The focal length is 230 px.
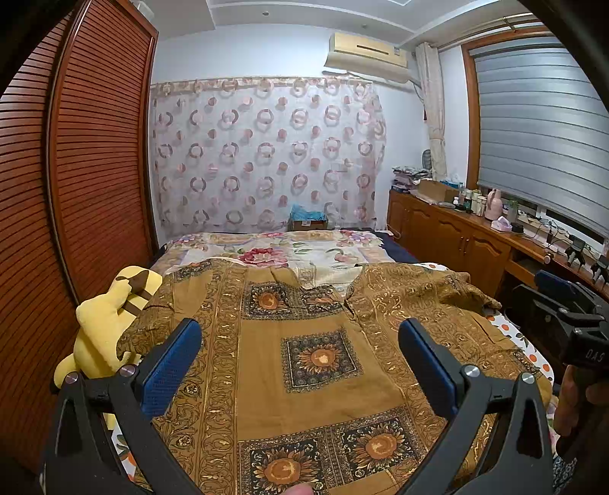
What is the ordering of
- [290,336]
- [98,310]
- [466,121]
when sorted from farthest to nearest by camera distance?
[466,121] > [98,310] > [290,336]

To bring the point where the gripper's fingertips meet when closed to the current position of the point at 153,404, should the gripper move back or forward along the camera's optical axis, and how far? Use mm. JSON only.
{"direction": "back", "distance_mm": 72}

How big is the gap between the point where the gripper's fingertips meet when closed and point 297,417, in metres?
0.162

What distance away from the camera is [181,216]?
2.012m

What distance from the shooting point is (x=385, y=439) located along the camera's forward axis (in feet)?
0.592

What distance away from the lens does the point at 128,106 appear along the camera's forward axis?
73.5 centimetres

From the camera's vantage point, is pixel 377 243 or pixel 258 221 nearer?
pixel 377 243

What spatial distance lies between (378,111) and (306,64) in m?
0.820

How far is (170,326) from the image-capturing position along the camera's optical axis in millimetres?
294

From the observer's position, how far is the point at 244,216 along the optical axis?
210.9 cm

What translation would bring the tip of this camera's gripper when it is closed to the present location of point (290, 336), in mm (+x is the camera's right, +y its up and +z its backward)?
(-10, -83, -204)

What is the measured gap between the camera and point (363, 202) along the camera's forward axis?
220.1 cm

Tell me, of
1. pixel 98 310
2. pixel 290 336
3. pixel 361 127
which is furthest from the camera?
pixel 361 127

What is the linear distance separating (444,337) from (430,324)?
0.126 ft

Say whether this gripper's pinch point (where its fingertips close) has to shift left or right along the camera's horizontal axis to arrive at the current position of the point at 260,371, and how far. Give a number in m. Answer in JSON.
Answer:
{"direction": "left", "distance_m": 0.048}

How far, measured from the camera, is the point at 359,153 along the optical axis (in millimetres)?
2018

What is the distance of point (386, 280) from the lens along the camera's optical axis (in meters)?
0.480

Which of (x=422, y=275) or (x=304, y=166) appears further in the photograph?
(x=304, y=166)

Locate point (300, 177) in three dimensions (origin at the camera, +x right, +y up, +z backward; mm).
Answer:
(20, 715, -2052)

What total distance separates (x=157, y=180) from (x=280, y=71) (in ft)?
4.967

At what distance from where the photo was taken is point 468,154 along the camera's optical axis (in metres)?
1.497

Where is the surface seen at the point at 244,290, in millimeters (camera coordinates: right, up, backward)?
(-91, -57, -393)

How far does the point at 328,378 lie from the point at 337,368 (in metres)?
0.021

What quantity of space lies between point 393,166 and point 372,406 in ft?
7.760

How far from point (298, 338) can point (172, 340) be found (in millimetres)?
267

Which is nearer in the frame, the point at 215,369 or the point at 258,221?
the point at 215,369

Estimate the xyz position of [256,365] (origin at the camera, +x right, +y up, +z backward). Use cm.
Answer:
(-5.4, -14.1, -28.0)
